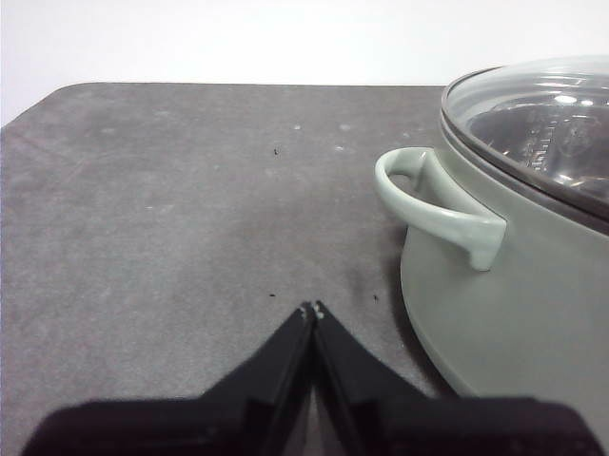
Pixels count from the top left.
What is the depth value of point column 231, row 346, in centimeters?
26.7
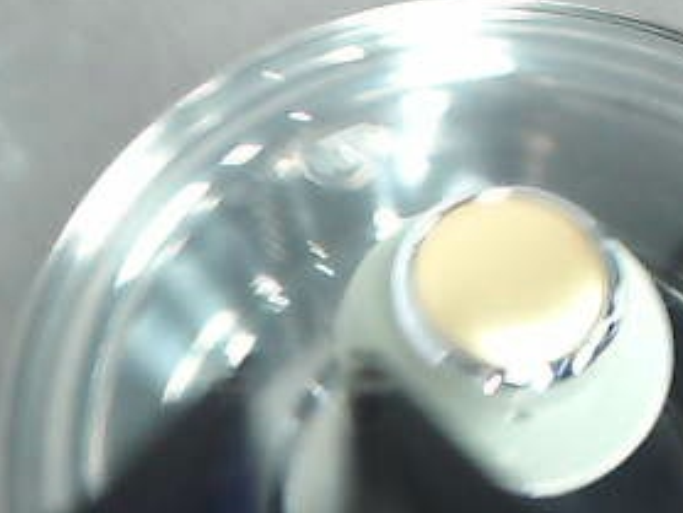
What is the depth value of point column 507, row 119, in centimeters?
33.4
